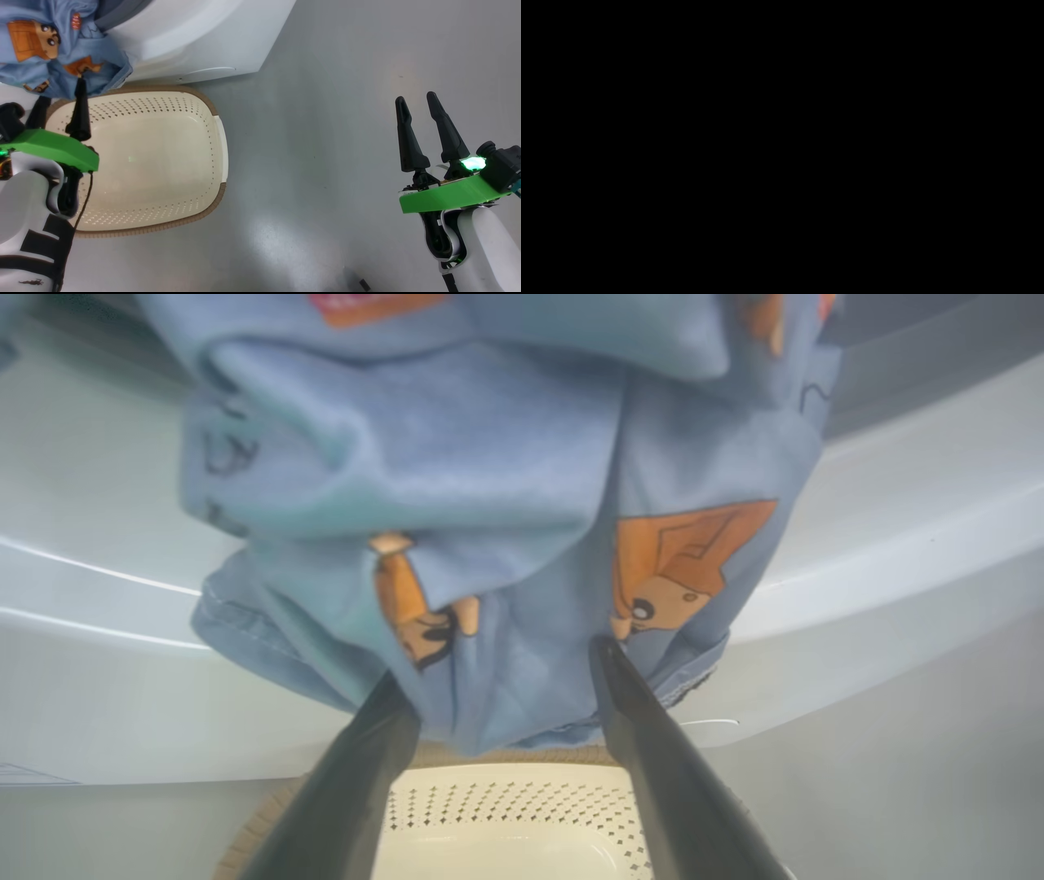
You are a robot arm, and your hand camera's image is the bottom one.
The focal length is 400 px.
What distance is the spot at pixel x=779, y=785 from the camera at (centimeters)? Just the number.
42.2
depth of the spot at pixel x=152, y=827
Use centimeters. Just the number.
27.6
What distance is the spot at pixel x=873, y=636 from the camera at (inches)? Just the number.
7.9
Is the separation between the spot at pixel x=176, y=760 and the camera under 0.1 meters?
no
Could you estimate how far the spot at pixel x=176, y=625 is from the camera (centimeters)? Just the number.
12.5
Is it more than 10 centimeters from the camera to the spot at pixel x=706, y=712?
yes
